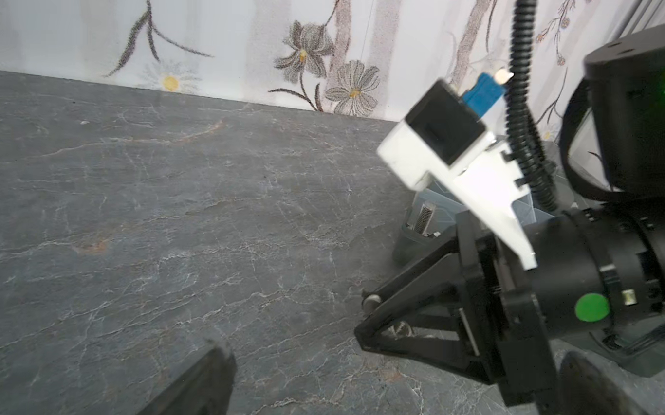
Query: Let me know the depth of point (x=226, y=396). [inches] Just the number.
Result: 4.2
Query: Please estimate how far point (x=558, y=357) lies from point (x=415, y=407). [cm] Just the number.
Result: 16.4
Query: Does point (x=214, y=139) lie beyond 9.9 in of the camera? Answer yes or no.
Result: Yes
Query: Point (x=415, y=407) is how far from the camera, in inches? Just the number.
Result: 9.7
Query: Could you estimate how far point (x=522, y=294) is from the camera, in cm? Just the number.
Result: 12.7
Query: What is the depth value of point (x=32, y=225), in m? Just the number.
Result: 0.301
